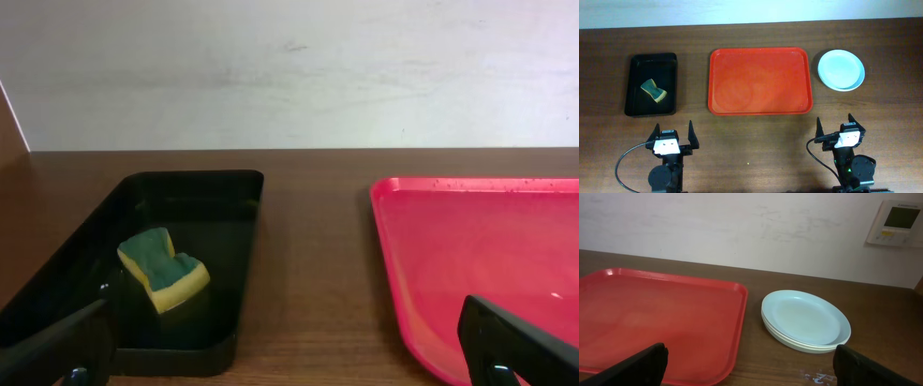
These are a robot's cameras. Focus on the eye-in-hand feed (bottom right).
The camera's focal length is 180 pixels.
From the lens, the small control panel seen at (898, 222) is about 20.4 in away.
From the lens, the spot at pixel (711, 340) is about 12.8 in away.
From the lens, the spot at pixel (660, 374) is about 3.5 in away.
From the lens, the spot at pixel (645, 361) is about 3.0 in away.
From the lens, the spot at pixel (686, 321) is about 14.2 in away.
